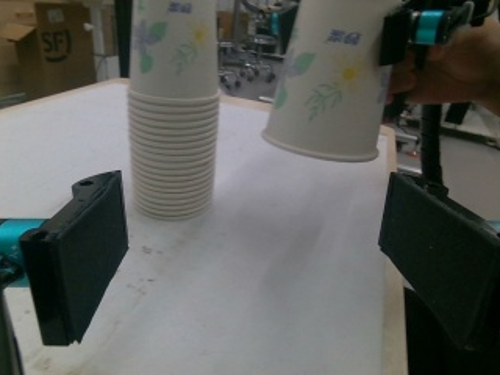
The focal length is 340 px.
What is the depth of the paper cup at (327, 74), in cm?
18.0
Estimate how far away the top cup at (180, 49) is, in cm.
23.3
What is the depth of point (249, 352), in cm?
18.3
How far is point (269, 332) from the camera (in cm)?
19.5
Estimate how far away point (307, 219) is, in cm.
29.7
